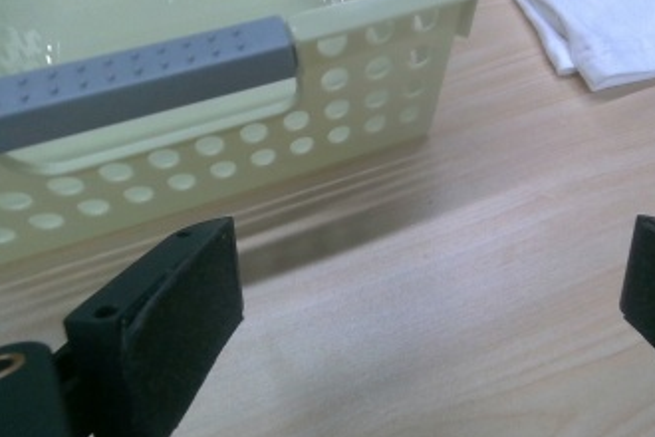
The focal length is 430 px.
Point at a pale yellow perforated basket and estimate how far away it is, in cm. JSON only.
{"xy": [175, 86], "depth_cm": 10.4}
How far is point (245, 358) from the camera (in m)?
0.15
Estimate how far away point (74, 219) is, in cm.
15.2
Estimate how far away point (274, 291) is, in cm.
16.2
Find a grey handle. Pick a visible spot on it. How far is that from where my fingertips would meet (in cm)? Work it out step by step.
Where the fingertips would meet: at (424, 235), depth: about 11.4 cm
Grey handle: at (38, 106), depth: about 9.4 cm
Forward = object depth - fingertip depth = 9.4 - 11.4 = -2.0 cm
Right of the fingertips: about -8.7 cm
Down from the fingertips: about -3.0 cm
Distance = sqrt(forward^2 + right^2 + down^2) = sqrt((-2.0)^2 + (-8.7)^2 + (-3.0)^2) = 9.4 cm
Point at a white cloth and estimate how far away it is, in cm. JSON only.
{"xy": [634, 22], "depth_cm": 22.3}
